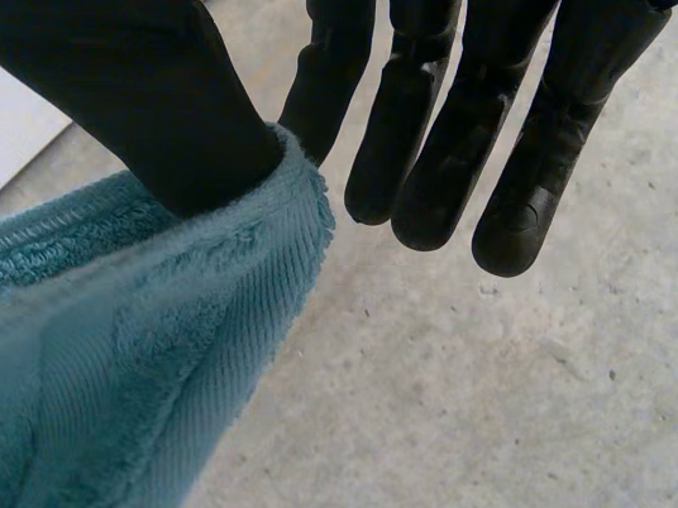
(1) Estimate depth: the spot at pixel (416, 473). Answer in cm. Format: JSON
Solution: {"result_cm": 66}
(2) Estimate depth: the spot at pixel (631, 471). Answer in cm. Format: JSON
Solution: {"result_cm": 60}
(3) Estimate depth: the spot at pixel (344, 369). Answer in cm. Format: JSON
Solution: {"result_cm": 71}
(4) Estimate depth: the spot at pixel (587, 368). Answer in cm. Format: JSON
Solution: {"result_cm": 64}
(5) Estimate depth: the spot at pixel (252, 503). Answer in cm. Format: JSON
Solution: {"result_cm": 69}
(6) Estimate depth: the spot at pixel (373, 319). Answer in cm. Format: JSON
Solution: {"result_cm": 72}
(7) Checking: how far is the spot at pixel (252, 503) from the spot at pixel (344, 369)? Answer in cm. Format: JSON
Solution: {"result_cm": 23}
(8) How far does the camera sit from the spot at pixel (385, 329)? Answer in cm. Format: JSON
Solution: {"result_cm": 72}
